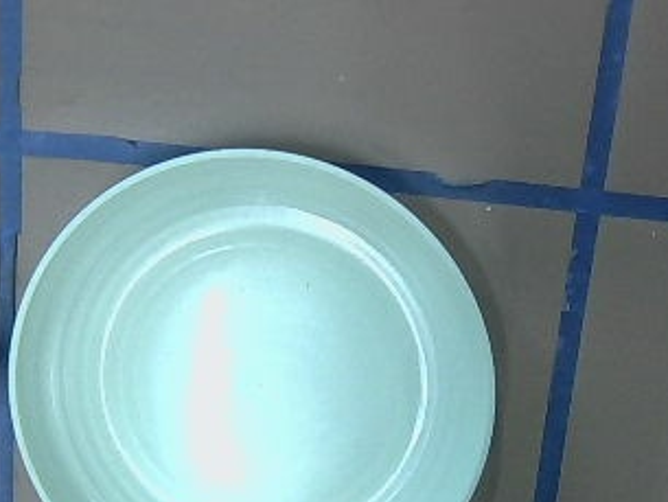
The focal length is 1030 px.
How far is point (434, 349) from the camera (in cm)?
42.3
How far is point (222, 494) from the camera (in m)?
0.443
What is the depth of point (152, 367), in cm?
43.0
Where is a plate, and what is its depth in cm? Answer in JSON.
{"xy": [250, 356], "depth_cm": 43.0}
